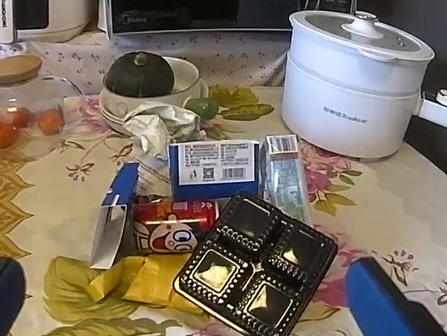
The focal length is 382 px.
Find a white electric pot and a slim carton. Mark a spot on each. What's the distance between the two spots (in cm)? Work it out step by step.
White electric pot: pixel (356, 87), depth ~ 46.5 cm
Slim carton: pixel (286, 175), depth ~ 36.5 cm
Offset in the image plane ~ 16.9 cm
Depth offset = 46.5 - 36.5 = 10.0 cm
Total distance = sqrt(offset in the image plane**2 + depth offset**2) = sqrt(16.9**2 + 10.0**2) = 19.6 cm
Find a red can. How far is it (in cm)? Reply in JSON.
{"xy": [173, 226], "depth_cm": 35.5}
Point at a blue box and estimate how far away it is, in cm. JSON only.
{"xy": [213, 170], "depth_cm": 38.2}
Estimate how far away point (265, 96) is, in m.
0.695
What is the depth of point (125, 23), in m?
0.589
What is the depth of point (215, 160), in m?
0.382
